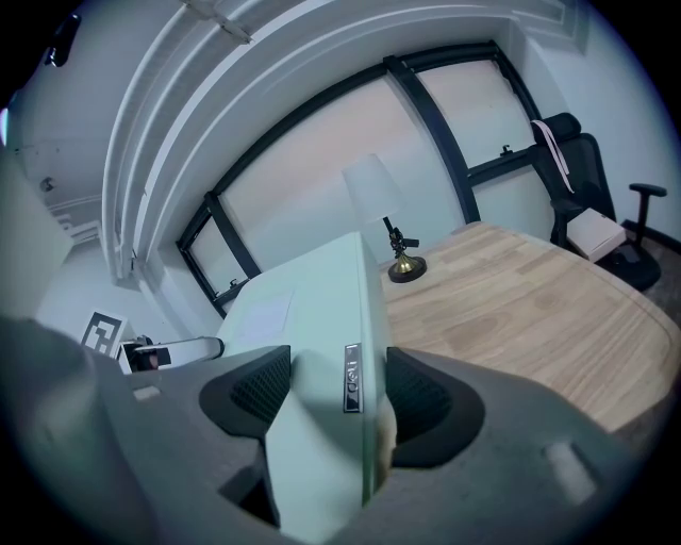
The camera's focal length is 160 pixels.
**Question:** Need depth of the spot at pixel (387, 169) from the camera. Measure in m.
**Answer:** 0.841 meters.

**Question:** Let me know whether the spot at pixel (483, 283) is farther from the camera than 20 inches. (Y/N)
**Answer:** N.

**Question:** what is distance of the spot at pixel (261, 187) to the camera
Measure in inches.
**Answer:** 41.4 inches.

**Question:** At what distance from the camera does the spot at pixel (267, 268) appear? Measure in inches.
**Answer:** 51.6 inches.

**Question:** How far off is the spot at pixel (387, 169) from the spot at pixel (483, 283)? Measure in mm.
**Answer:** 835 millimeters.

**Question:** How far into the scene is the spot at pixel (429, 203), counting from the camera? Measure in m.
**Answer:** 0.859 meters.

